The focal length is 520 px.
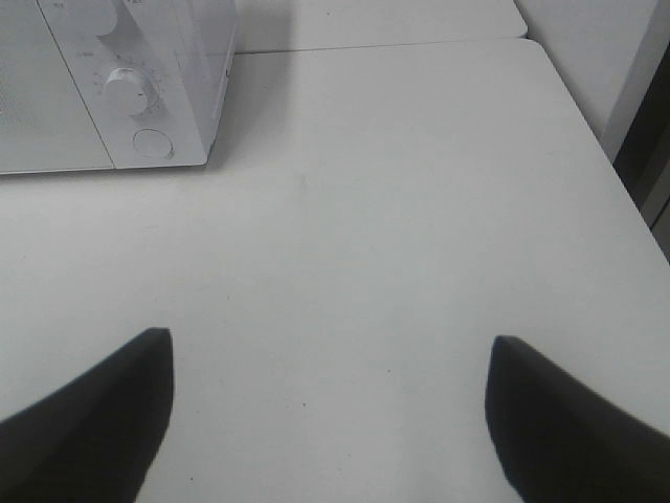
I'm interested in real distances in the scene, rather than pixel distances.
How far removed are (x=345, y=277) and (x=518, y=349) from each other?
0.330m

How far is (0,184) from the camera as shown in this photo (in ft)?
1.784

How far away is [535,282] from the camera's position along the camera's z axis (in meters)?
0.421

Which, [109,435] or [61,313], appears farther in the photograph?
[61,313]

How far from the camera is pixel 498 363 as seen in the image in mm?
116

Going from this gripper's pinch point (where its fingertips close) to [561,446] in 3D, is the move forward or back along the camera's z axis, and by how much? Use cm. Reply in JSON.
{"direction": "back", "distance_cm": 3.0}

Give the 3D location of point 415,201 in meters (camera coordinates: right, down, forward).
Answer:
(0.075, -0.028, 0.491)

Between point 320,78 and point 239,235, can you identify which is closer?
point 239,235

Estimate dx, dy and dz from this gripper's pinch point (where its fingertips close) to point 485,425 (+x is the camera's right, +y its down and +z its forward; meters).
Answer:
(0.098, 0.096, 0.224)

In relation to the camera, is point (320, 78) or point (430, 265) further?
point (320, 78)

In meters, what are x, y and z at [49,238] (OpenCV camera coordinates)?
(-0.264, 0.006, 0.489)

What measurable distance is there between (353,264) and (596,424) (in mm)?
363

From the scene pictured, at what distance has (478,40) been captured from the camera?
677 millimetres

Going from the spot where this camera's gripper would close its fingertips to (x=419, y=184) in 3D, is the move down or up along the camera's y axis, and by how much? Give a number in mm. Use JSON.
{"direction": "up", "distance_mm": 76}

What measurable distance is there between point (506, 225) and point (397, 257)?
0.103m

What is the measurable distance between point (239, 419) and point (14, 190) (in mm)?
359

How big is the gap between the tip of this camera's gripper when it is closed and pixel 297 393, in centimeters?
26.3

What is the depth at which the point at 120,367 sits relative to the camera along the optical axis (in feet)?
0.303

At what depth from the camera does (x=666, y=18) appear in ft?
1.528

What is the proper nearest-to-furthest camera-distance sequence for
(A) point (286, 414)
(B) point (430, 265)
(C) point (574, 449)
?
(C) point (574, 449) → (A) point (286, 414) → (B) point (430, 265)

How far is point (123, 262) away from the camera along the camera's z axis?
46.2 cm

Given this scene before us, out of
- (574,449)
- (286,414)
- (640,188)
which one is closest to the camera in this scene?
(574,449)

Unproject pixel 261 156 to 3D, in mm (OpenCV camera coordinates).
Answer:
(-77, -79, 550)

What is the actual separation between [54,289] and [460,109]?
0.440 m

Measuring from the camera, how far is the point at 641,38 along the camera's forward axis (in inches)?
19.02

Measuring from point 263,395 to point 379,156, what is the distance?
273 millimetres

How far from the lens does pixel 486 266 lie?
43.4cm
